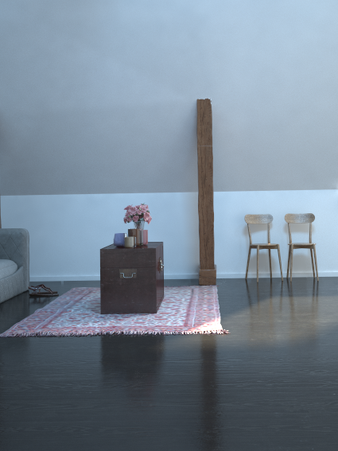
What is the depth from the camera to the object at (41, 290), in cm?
650.4
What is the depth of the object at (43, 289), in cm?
666.2
